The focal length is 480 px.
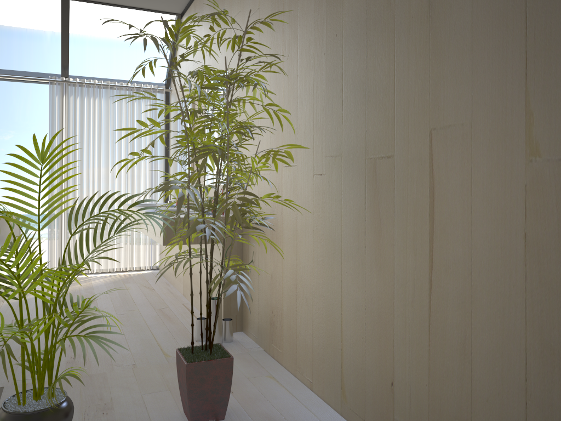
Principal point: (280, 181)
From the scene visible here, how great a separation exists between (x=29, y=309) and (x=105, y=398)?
77.0 inches

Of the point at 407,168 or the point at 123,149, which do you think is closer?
the point at 407,168

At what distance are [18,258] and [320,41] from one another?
1.55 m

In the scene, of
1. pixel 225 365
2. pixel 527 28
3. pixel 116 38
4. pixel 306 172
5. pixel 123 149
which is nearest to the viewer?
pixel 527 28

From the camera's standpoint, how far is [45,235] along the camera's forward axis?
566 inches

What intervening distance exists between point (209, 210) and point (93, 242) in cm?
47

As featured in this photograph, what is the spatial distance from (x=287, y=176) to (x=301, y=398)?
1089 mm

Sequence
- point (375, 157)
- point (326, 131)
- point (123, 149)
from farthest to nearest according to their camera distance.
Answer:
point (123, 149) > point (326, 131) > point (375, 157)

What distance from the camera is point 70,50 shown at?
14.6m

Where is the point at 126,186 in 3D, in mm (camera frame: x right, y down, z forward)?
(-1688, 58, 5329)

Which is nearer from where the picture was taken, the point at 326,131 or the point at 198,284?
the point at 326,131

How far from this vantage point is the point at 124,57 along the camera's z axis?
1507 centimetres

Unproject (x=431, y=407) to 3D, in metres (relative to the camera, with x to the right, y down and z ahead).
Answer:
(0.49, 0.73, 1.57)

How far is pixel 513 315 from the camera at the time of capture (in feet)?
4.21

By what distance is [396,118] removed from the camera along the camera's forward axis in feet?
5.72

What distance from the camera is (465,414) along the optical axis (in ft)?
4.71

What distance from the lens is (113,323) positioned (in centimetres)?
344

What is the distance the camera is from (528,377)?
1.24 meters

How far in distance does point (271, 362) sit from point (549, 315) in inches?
70.6

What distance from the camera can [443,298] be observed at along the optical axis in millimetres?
1521

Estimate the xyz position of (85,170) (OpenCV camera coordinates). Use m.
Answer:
(-2.09, -0.11, 5.21)

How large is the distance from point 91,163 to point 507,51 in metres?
4.72

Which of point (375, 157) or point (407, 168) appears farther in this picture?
point (375, 157)
